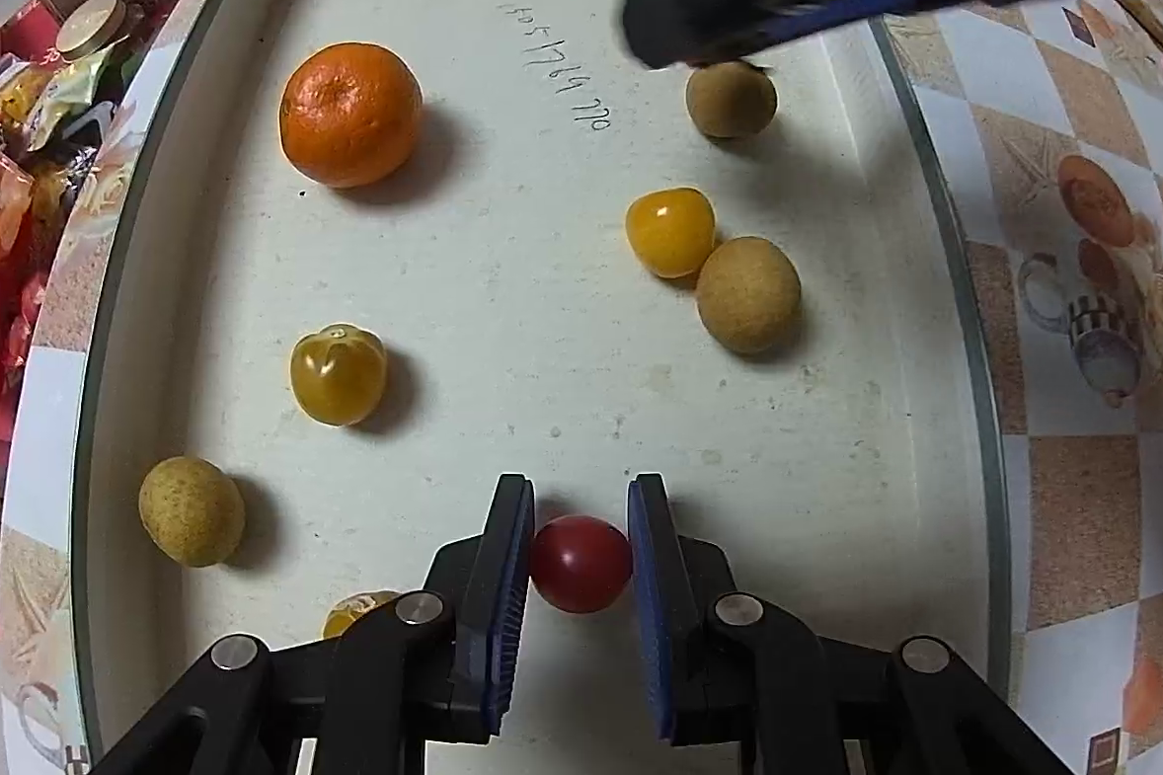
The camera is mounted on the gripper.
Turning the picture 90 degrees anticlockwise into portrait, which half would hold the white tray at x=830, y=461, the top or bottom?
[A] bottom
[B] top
B
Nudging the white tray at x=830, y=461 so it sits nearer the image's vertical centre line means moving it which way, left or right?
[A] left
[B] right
A
